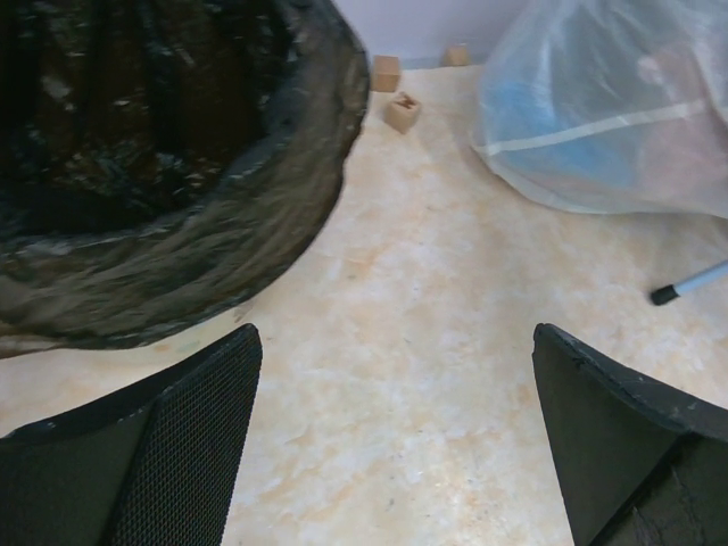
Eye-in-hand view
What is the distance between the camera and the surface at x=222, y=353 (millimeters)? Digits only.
119

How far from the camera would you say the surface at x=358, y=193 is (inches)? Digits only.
21.2

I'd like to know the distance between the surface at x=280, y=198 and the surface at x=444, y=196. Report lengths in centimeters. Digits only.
33.2

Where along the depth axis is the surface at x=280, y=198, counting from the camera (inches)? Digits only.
10.2

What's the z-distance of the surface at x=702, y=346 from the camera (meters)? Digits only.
0.532

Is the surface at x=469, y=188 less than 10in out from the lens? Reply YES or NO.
NO.

